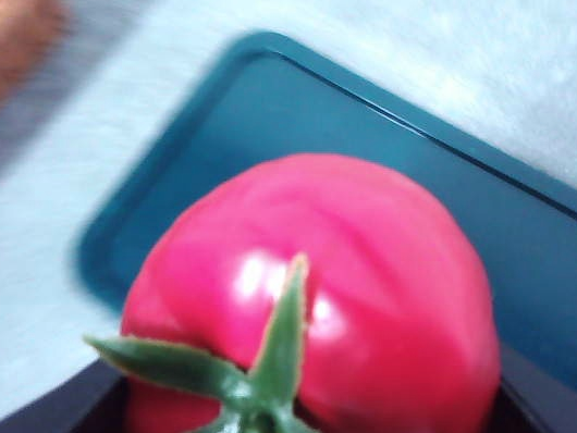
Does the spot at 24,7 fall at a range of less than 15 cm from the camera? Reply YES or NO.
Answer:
NO
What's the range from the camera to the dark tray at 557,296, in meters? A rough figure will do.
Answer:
about 0.21 m
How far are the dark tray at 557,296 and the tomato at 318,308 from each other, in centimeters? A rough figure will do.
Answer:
about 18 cm
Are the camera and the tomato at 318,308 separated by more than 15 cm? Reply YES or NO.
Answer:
NO
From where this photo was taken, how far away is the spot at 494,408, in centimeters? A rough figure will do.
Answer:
about 8 cm
